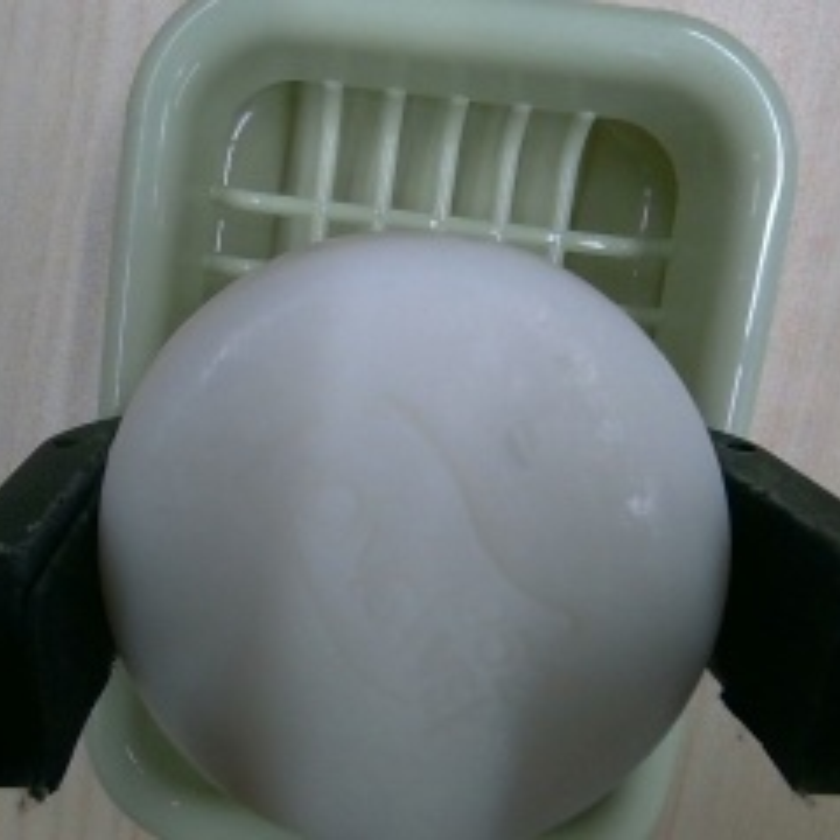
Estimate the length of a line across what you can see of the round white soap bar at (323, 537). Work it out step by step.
Physical size ≈ 6.1 cm
Edges: (103, 537), (726, 537)
Size in the image = 726 − 103 = 623 px
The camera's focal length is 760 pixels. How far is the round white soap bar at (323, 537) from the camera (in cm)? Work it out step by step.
Distance = focal length × physical size / size in the image = 760 × 6.1 / 623 = 7.4 cm
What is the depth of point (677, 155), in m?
0.096
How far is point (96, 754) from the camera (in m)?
0.107
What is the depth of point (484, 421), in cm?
6.7
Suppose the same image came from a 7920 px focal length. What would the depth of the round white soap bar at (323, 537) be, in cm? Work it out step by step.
Distance = focal length × physical size / size in the image = 7920 × 6.1 / 623 = 77.5 cm
